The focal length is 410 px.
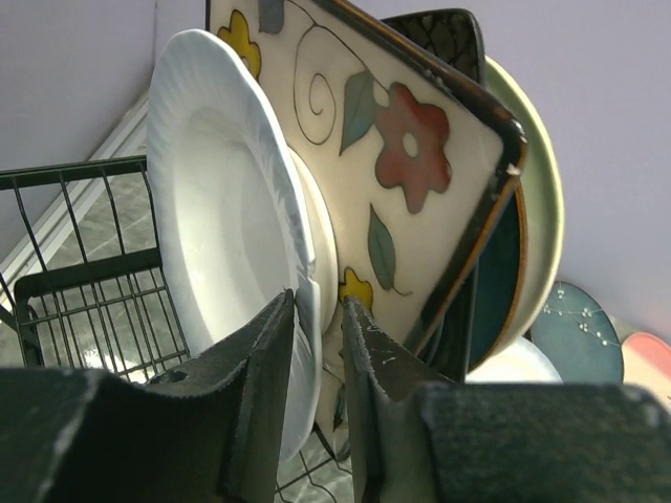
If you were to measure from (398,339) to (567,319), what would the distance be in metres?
0.693

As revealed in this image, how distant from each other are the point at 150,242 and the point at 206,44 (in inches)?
15.10

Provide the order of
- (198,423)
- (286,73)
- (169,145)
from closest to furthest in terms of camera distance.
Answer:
1. (198,423)
2. (286,73)
3. (169,145)

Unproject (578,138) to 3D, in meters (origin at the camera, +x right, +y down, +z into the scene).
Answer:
(0.309, -0.146, 0.514)

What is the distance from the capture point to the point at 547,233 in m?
0.195

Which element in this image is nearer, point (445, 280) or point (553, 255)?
point (445, 280)

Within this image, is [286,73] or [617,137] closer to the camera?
[286,73]

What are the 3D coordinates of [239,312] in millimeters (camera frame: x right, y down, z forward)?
(-60, 37, 260)

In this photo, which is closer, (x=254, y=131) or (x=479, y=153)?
(x=479, y=153)

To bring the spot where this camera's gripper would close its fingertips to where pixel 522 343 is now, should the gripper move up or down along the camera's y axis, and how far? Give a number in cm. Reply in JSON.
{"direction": "down", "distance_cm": 11.7}

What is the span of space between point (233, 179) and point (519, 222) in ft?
0.495

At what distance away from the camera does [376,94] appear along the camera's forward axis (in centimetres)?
13.5

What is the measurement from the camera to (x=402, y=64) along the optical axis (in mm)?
118

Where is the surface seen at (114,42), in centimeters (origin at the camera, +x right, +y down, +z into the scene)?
(-25.6, -24.7, 47.4)

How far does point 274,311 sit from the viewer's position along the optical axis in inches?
4.79

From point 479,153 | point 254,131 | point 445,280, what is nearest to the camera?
point 479,153

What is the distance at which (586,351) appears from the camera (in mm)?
706

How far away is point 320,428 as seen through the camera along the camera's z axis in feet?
0.761

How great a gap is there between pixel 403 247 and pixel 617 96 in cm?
46.6

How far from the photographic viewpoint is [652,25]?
0.396 m

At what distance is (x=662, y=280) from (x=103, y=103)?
0.880 meters

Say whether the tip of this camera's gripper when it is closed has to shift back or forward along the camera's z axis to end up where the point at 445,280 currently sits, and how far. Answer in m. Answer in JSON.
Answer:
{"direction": "back", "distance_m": 0.023}

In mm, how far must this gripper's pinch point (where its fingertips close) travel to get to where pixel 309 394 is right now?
36

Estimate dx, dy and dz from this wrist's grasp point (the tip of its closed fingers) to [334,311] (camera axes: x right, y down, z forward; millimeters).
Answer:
(6, 10, 49)

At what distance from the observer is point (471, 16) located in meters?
0.143

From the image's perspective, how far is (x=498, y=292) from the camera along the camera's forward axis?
18.3 cm

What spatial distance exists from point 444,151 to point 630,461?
97 millimetres
